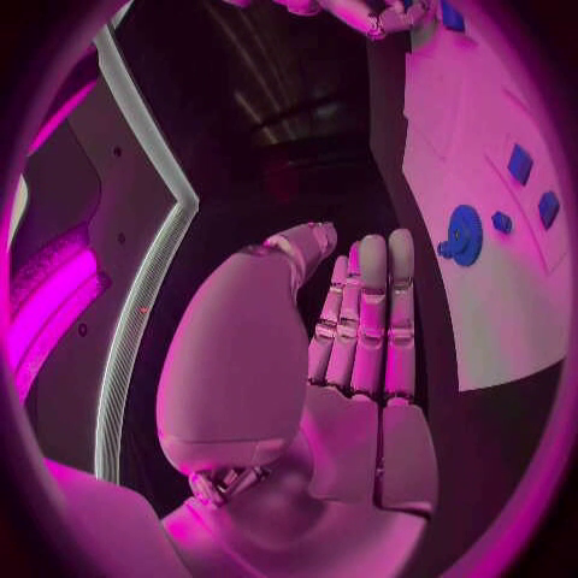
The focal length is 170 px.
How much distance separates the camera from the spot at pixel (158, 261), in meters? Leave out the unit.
1.023
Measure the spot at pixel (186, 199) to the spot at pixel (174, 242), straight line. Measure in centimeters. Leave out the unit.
34.0
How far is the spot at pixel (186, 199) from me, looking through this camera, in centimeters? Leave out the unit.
119.3
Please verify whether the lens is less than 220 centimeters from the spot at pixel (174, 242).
yes
